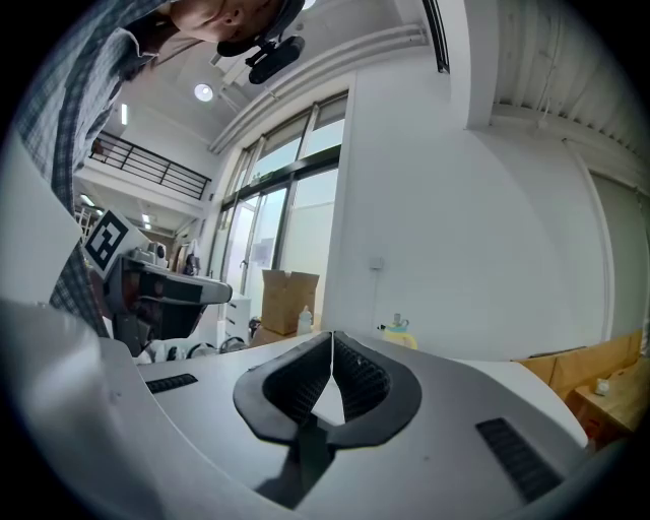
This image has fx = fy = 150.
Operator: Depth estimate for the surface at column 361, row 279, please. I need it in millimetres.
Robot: The depth is 1030mm.
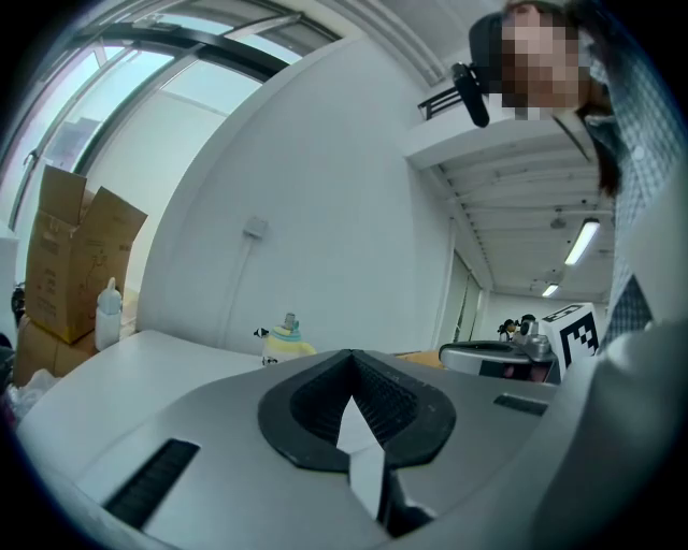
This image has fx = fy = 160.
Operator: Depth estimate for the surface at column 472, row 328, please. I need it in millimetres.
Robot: The depth is 3819mm.
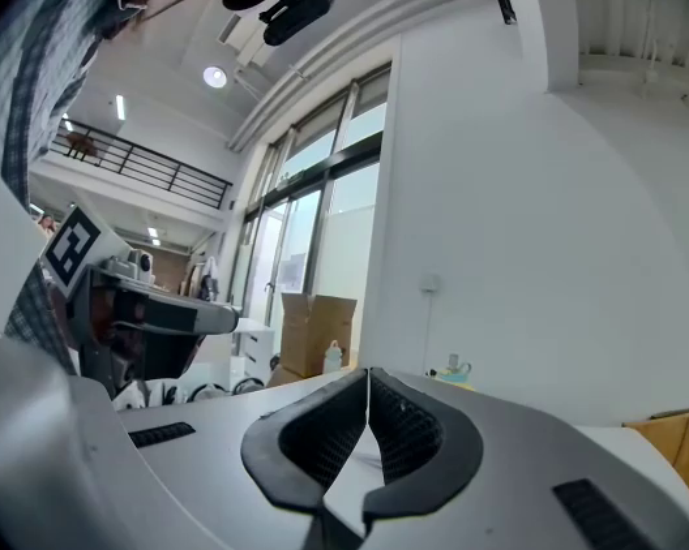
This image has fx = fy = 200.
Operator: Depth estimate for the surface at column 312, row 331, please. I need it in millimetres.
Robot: The depth is 974mm.
